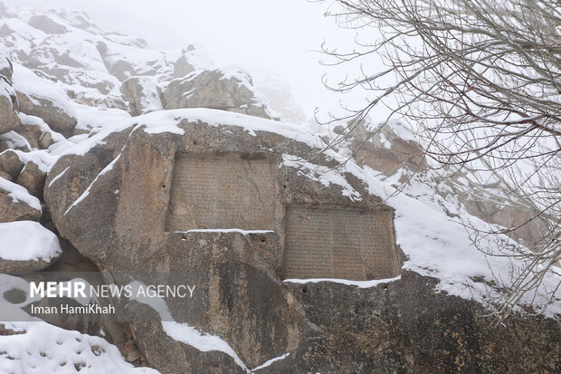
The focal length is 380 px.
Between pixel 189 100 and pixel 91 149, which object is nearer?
pixel 91 149

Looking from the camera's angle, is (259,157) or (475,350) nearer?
(475,350)

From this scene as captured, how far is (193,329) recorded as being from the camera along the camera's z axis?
5.63 metres

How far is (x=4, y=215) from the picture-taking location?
6.61 meters

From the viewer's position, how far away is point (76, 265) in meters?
6.71

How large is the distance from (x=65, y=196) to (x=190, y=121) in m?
2.64

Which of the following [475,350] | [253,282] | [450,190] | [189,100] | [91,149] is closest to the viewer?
[475,350]

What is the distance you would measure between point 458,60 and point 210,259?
14.5 ft

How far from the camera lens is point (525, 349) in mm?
4848

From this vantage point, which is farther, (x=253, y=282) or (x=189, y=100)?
(x=189, y=100)

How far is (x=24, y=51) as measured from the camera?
30984mm

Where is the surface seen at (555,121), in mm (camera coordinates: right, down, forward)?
(2452, -582, 3375)

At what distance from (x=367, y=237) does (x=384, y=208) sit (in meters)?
0.60

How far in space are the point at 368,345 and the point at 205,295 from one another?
2.49 metres

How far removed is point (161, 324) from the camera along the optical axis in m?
5.69

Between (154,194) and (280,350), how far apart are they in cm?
325

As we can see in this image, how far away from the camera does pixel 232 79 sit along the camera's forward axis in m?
16.9

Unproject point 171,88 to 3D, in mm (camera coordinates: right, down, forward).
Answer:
(-5076, -4591, 17594)

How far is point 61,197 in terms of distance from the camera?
6.87 metres

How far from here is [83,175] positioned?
277 inches

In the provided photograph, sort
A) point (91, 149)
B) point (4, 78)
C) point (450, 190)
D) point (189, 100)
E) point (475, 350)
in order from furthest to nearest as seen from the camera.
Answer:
point (189, 100) → point (450, 190) → point (4, 78) → point (91, 149) → point (475, 350)

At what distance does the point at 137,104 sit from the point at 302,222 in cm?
1453

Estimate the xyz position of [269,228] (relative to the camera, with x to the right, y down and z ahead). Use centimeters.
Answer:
(-19, 70, 636)
